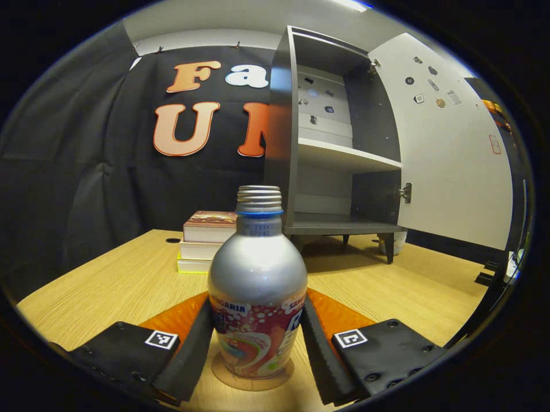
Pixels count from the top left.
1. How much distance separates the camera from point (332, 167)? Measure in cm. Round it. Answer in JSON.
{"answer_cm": 60}
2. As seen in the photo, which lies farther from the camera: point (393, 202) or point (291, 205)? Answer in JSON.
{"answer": "point (393, 202)"}
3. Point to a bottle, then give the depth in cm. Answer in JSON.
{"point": [257, 297], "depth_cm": 8}
